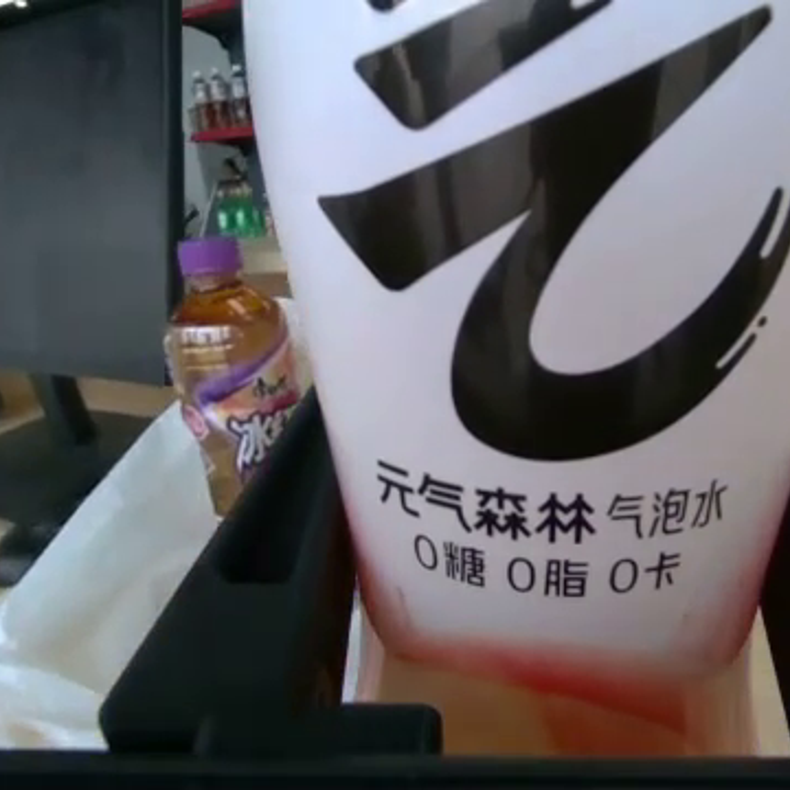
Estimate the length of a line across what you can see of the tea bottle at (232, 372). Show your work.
Actual size ≈ 6.1 cm
Endpoints: (174, 386), (293, 358)
Apparent size = √((293 − 174)² + (386 − 358)²) = 122 px
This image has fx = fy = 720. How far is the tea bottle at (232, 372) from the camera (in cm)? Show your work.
Distance = focal length × actual size / apparent size = 720 × 6.1 / 122 = 36.0 cm
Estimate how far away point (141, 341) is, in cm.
53.0
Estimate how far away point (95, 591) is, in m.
0.366
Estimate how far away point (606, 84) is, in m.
0.053
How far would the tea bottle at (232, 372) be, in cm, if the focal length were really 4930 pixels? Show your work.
Distance = focal length × actual size / apparent size = 4930 × 6.1 / 122 = 246.5 cm
